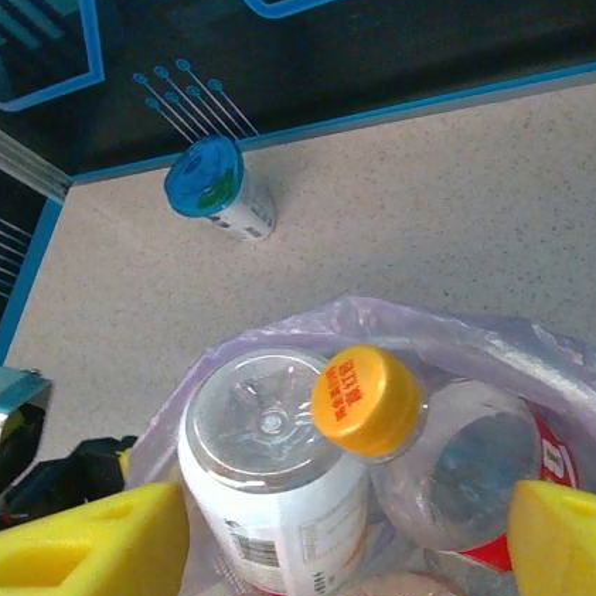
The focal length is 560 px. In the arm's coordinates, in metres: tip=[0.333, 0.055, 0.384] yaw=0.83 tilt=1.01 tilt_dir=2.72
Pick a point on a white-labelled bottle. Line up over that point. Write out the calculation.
White-labelled bottle: at (273, 476)
Going straight down, the gripper lands at: (486, 543)
Offset right in the picture ≈ -0.057 m
Offset up in the picture ≈ 0.020 m
Picture right, in the arm's axes = (cos(yaw), sin(yaw)) = (cos(0.83), sin(0.83)) = (0.675, 0.738)
Picture up, in the arm's axes = (-sin(yaw), cos(yaw)) = (-0.738, 0.675)
Move = offset right × picture right + offset up × picture up = -0.057 × (0.675, 0.738) + 0.020 × (-0.738, 0.675) = (-0.053, -0.029) m
Goal = tip + move = (0.333, 0.055) + (-0.053, -0.029) = (0.280, 0.026) m
Length of the move = √((-0.053)² + (-0.029)²) = 0.060 m
Lined up already (within 0.02 m)? 0.060 ≥ 0.02, so no
